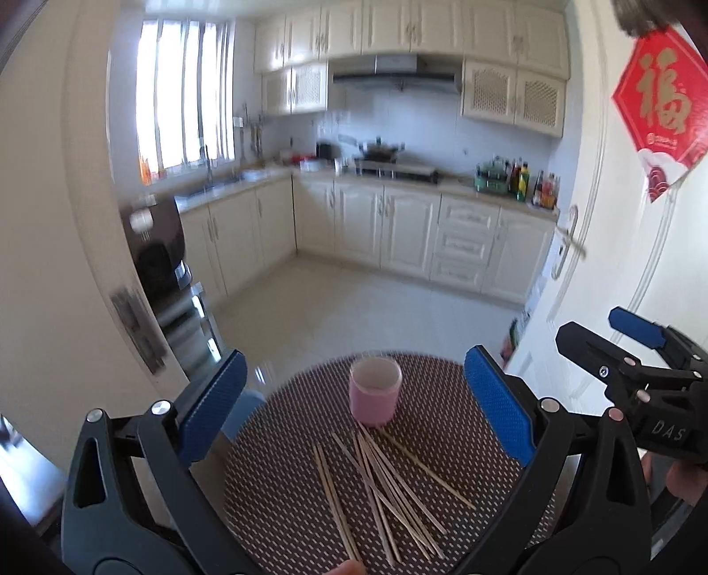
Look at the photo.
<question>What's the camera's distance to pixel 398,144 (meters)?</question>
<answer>2.11</answer>
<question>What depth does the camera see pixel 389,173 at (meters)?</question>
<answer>1.92</answer>
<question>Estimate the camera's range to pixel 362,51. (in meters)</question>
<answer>1.52</answer>
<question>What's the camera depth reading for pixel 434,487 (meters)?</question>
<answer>0.32</answer>
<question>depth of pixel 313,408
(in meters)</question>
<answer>0.46</answer>
